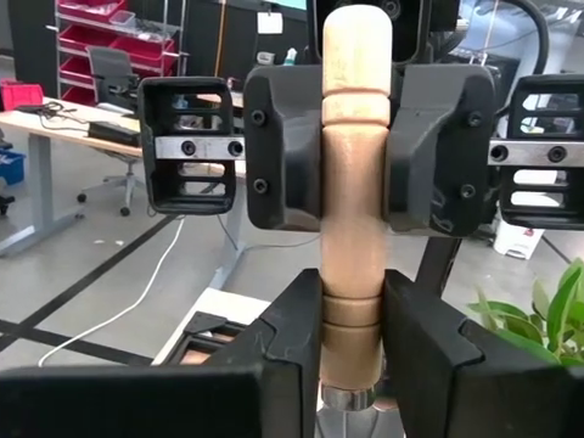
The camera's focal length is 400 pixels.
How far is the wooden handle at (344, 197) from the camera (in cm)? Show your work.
Actual size ≈ 1.3 cm
Endpoints: (324, 197), (381, 197)
Size in pixels = 381 - 324 = 57 px
Distance from the camera = focal length · actual size / size in pixels = 400 · 1.3 / 57 = 9.1 cm
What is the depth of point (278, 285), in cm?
247.3
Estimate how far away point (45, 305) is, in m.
1.890
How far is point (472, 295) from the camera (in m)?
2.915
